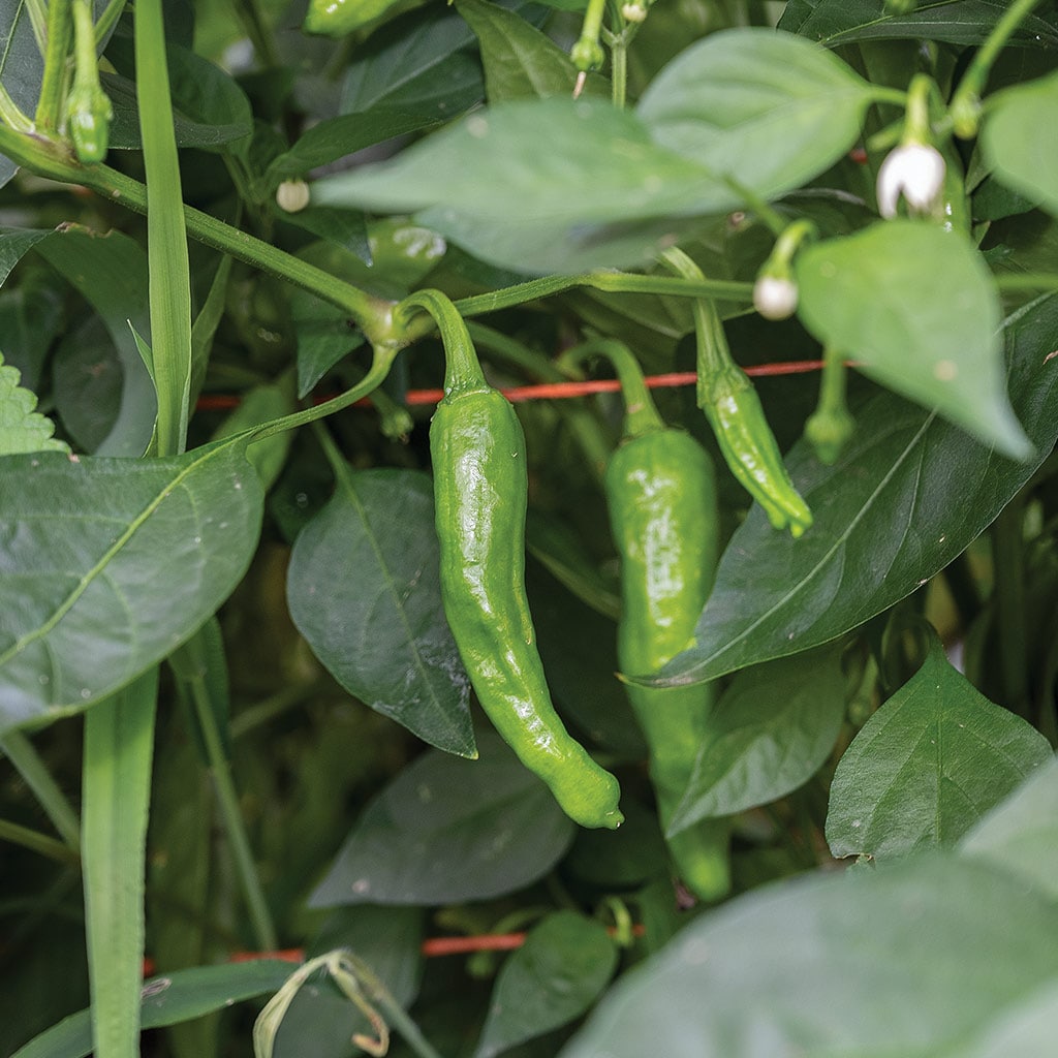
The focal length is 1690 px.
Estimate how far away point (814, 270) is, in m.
0.228
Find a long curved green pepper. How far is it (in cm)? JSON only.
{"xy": [665, 604], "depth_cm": 32.4}
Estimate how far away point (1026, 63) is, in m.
0.320
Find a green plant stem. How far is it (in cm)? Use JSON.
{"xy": [232, 818], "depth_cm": 39.8}
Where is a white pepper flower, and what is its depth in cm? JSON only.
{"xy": [910, 178], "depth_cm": 23.9}
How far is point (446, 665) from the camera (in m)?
0.318
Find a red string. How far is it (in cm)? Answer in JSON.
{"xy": [542, 390], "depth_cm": 37.8}
